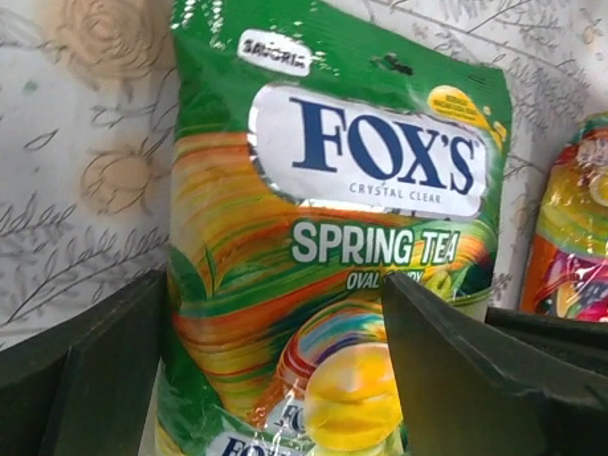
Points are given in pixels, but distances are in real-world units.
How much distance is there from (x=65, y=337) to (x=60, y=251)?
0.048 m

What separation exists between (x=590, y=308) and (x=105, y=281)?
0.224m

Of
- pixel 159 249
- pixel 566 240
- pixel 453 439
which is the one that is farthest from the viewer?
pixel 566 240

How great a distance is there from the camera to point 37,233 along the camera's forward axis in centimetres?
12.9

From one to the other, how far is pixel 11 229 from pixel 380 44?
0.120 meters

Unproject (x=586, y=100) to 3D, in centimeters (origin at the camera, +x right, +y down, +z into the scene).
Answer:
(13.7, -6.2, 25.2)

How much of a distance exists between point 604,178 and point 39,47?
22.9 centimetres

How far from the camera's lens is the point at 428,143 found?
163 mm

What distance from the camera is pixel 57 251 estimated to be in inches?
5.21

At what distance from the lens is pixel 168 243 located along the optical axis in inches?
5.86

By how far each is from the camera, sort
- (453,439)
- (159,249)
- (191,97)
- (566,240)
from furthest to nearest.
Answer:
(566,240)
(159,249)
(191,97)
(453,439)

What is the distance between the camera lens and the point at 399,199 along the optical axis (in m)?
0.152

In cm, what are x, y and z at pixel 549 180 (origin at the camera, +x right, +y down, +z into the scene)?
(11.2, -2.2, 23.7)

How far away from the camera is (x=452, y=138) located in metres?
0.171

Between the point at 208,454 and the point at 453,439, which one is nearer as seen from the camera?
the point at 453,439

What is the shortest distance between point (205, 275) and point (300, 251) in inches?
0.97

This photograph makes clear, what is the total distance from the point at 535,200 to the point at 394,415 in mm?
136

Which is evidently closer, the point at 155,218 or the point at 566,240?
the point at 155,218

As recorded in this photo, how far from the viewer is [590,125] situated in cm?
22.8

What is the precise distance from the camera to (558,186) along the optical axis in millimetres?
232

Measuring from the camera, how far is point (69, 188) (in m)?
0.131

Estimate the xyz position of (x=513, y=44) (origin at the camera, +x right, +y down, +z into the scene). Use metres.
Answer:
(0.088, -0.077, 0.216)
